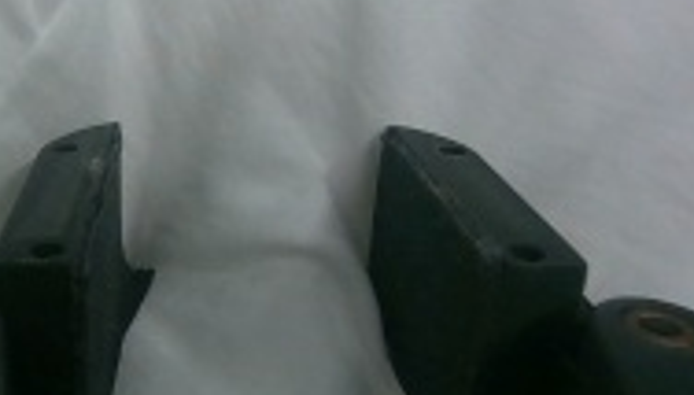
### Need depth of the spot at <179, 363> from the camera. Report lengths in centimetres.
About 11.1 cm

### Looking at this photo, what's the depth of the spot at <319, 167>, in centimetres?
About 12.7 cm

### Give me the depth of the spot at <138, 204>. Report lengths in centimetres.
About 11.8 cm

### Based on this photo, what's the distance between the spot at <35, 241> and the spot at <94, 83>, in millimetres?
About 52 mm

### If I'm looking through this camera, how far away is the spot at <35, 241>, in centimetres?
About 7.6 cm

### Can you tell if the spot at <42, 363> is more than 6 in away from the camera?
No

